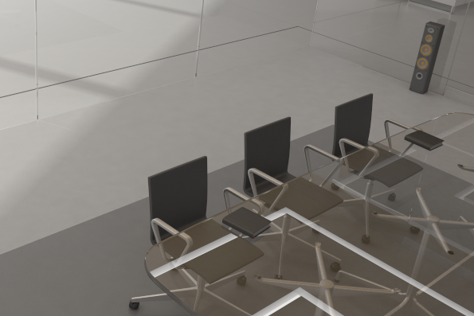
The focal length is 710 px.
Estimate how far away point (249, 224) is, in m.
3.435
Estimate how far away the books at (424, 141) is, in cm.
443.2
